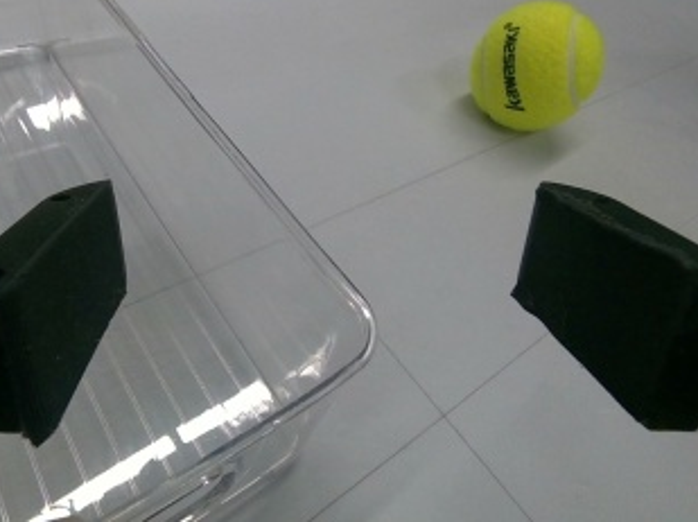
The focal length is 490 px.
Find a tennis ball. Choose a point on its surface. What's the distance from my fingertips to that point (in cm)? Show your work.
Where the fingertips would meet: at (313, 229), depth ≈ 10.8 cm
Tennis ball: at (538, 53), depth ≈ 24.2 cm
Forward = object depth − fingertip depth = 24.2 − 10.8 = 13.4 cm
Right of the fingertips ≈ 11.8 cm
Down from the fingertips ≈ -9.4 cm
Straight-line distance = √(forward² + right² + down²) = √(13.4² + 11.8² + (-9.4)²) = 20.2 cm
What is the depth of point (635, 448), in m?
0.173
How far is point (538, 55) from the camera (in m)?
0.243
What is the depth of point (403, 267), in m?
0.207
